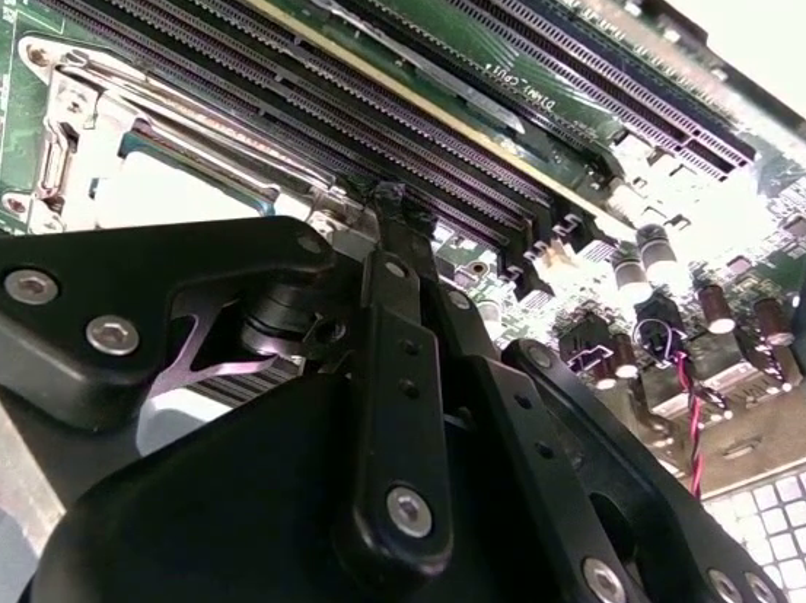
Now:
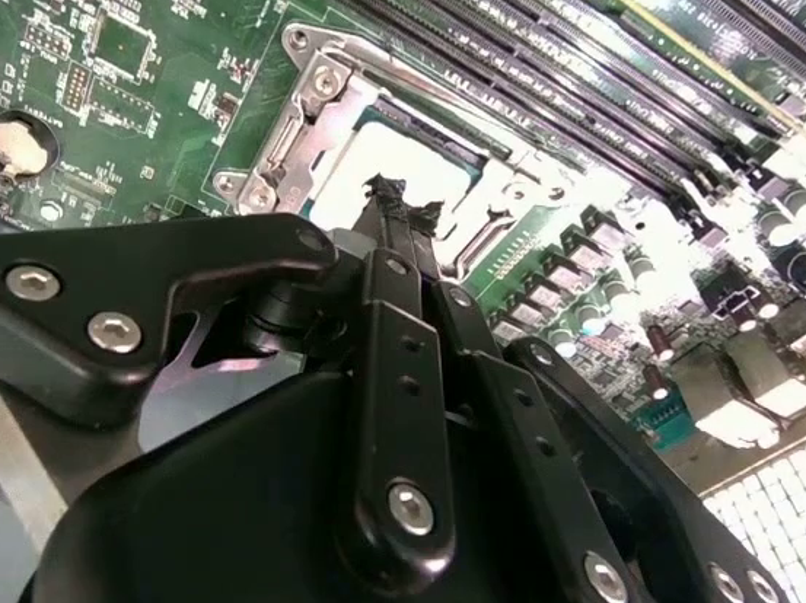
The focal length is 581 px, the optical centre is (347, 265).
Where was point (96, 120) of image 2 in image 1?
out of view
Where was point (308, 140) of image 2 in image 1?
[75, 167]
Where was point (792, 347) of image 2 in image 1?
[655, 411]
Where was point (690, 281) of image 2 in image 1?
[544, 329]
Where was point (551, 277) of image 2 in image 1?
hidden
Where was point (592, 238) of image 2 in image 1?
hidden
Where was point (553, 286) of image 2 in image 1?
hidden
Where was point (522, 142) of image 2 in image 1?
[316, 175]
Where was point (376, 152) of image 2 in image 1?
[149, 183]
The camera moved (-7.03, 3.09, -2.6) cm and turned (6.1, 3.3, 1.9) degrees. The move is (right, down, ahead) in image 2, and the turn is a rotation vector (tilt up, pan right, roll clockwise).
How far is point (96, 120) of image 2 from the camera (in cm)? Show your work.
Match in image 1: out of view, so can't triangulate
Depth ≈ 18.8 cm
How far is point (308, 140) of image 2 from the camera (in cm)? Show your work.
Match in image 1: (75, 167)
Lens distortion: small
Without the rotation = (75, 167) rotated by (-6.1, -3.3, -1.9) degrees = (34, 238)
Disparity in x = 34 - 308 = -274 px
Pixels from centre = 34 - 347 = -313 px
Depth = (focal length × move right - pixels from centre × move ahead) / disparity = (581 × (-7.03) - (-313) × (-2.6)) / (-274) = (-4084.43 - 813.8) / (-274) = -4898.23 / (-274) = 17.9 cm
